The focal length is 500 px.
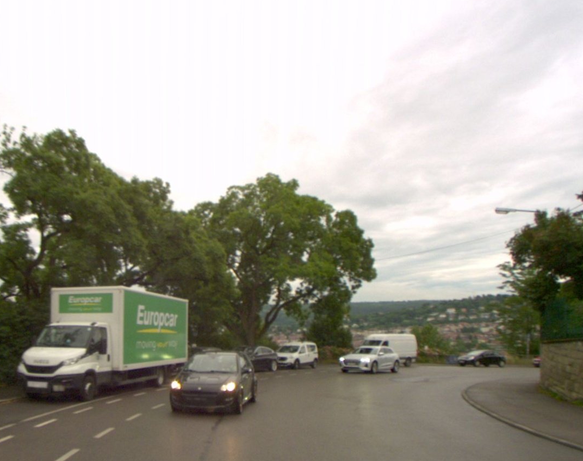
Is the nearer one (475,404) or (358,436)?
(358,436)

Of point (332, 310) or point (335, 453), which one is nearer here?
point (335, 453)

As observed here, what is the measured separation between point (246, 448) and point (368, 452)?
2.13 meters

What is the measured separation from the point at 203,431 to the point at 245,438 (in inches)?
42.4

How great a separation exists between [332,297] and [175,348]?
2240cm

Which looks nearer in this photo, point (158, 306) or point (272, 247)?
point (158, 306)

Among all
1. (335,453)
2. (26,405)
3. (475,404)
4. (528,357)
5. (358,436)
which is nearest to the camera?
(335,453)

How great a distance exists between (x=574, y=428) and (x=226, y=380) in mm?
8044

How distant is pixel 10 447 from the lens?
679cm

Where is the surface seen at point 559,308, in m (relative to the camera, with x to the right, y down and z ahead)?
(8.56, 2.87, 19.57)

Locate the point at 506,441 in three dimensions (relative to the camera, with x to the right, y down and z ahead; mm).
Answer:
(4398, 4509, 11416)

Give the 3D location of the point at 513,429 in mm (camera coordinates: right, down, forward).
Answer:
(4986, 4679, 12640)

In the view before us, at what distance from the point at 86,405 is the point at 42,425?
3.16 metres

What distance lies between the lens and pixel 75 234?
16.7 m

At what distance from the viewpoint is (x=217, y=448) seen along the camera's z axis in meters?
7.96

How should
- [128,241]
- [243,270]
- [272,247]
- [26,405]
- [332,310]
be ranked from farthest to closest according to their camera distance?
[332,310] > [243,270] > [272,247] > [128,241] > [26,405]

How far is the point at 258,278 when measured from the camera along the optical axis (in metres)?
36.2

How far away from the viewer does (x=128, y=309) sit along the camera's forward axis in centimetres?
1422

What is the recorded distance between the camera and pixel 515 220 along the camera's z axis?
28.4 meters

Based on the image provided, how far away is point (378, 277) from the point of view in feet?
141

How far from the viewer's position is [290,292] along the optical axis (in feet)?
103

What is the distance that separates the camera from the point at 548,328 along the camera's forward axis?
19.9m

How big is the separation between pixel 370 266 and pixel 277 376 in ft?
48.2
